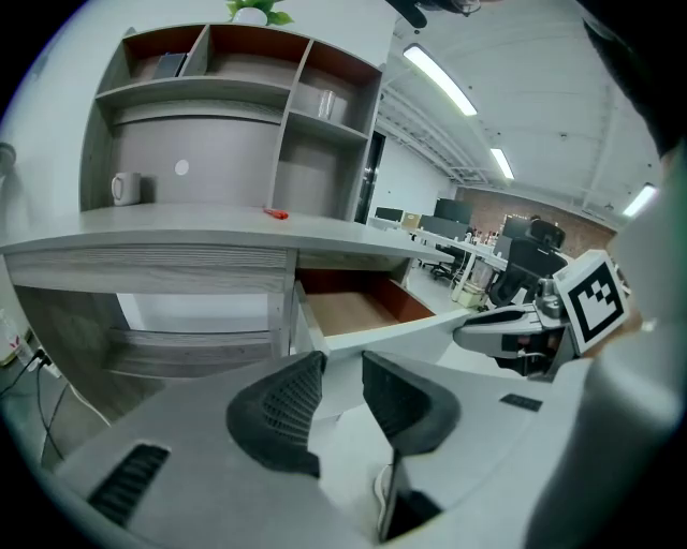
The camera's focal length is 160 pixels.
Q: Locate the drawer and estimate the distance from the camera (m).
A: (359, 310), 0.3m
